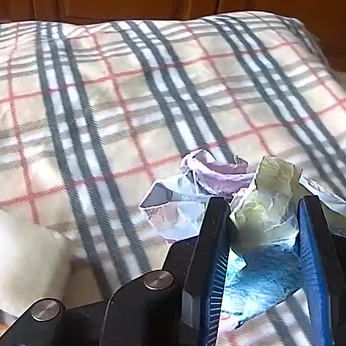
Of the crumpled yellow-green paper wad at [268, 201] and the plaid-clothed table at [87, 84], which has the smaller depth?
the crumpled yellow-green paper wad
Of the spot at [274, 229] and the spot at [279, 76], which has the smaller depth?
the spot at [274, 229]
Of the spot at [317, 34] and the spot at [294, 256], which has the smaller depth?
the spot at [294, 256]
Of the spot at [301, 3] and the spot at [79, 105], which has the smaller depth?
the spot at [79, 105]
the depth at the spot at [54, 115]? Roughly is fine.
~28 centimeters
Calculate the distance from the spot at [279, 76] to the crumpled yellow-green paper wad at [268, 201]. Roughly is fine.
~23 centimeters
